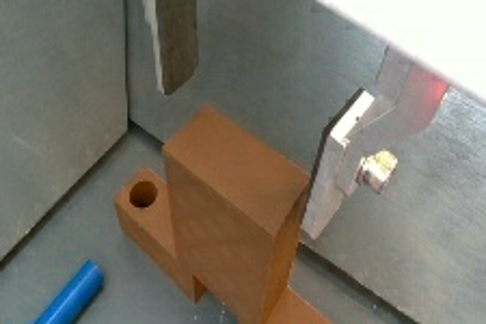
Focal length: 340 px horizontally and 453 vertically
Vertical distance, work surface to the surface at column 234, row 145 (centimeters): 10.1
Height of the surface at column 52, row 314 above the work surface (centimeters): 1.7
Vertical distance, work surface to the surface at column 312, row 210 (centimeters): 10.7
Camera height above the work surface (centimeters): 20.6
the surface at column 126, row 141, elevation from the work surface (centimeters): 0.0
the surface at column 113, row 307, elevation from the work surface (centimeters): 0.0
